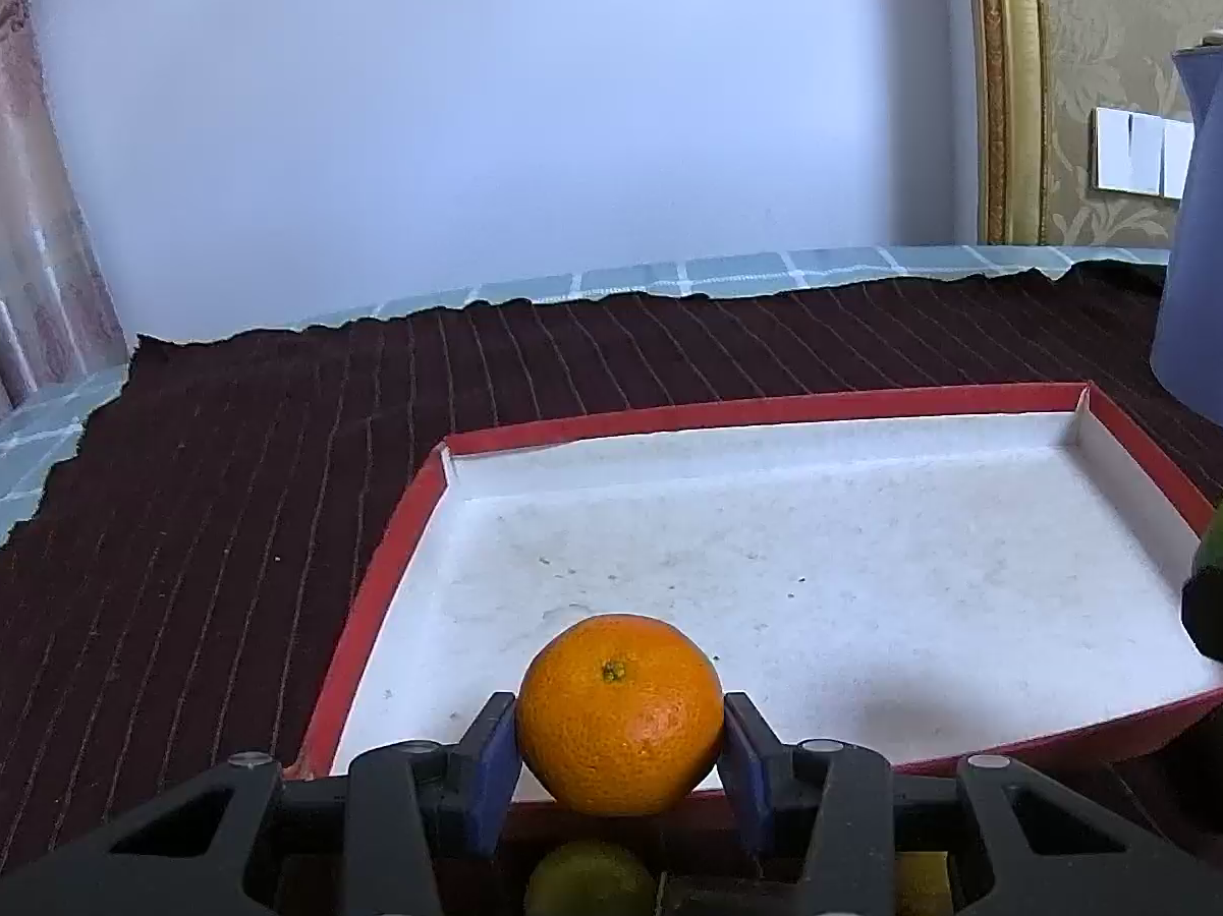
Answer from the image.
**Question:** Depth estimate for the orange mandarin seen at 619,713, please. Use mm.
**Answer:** 127 mm

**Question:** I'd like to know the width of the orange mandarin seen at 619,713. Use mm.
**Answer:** 37 mm

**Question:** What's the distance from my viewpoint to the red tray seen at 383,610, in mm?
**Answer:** 262 mm

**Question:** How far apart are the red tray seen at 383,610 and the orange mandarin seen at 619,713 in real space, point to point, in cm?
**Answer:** 15.9 cm

